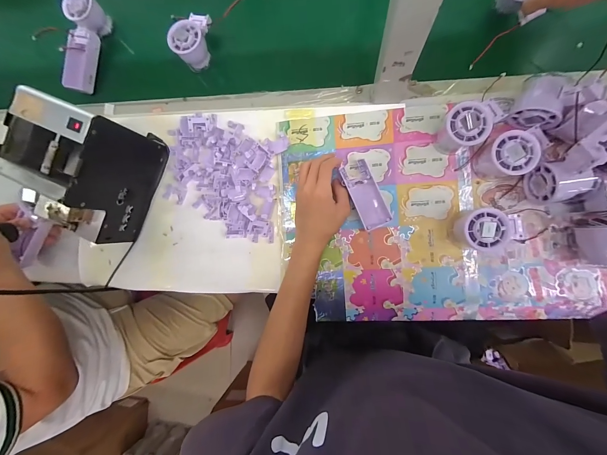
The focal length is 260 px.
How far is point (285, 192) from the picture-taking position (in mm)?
427

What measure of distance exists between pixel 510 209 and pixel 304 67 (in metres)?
0.44

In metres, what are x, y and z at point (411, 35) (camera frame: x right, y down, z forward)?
(0.115, -0.205, 0.273)

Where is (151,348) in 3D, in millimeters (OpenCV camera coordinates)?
(-382, 305, 644)

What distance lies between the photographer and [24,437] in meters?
0.47

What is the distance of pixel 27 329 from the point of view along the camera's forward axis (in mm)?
402

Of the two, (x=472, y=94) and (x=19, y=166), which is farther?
(x=472, y=94)

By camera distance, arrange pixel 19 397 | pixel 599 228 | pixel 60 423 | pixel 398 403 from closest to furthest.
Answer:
1. pixel 398 403
2. pixel 599 228
3. pixel 19 397
4. pixel 60 423

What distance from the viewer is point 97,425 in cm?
102.6

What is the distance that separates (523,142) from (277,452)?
471 mm

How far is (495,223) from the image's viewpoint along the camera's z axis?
1.107ft

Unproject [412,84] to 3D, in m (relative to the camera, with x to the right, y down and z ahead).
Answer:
(0.174, -0.228, 0.410)

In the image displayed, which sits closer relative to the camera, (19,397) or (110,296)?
(19,397)

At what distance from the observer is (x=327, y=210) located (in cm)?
37.1

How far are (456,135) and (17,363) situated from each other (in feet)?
2.40

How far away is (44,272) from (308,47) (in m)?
0.67

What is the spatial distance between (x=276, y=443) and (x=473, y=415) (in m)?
0.19

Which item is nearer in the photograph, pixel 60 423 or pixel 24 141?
pixel 24 141

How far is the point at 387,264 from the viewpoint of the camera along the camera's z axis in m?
0.41

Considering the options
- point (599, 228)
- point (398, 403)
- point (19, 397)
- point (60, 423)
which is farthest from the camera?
point (60, 423)

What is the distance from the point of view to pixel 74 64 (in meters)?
0.47

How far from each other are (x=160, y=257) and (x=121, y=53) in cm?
43.4

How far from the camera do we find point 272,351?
1.169 feet
